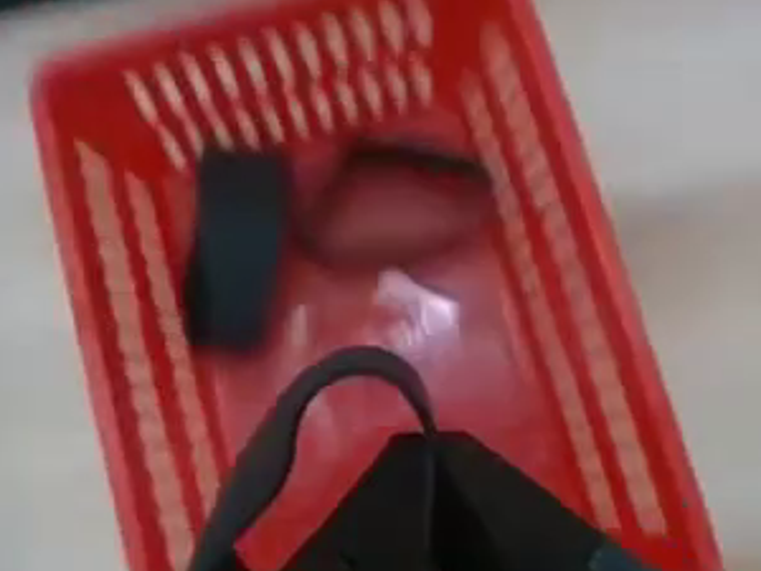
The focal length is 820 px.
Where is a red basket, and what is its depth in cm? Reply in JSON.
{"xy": [399, 49], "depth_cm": 20.8}
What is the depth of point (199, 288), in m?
0.21
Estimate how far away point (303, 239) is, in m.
0.23
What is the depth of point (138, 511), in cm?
16.9
